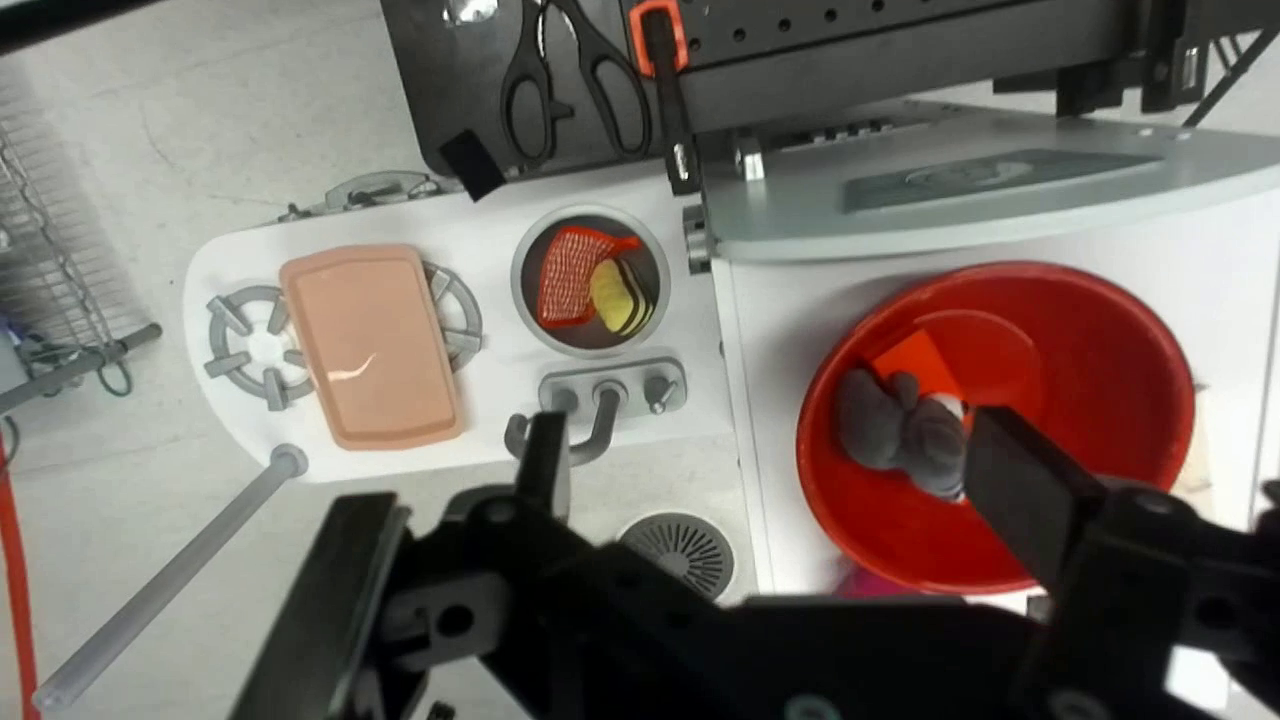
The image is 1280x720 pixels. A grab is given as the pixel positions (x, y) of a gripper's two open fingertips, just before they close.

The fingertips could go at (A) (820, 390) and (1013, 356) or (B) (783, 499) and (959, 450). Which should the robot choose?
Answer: B

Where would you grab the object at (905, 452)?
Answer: [[810, 518], [970, 408]]

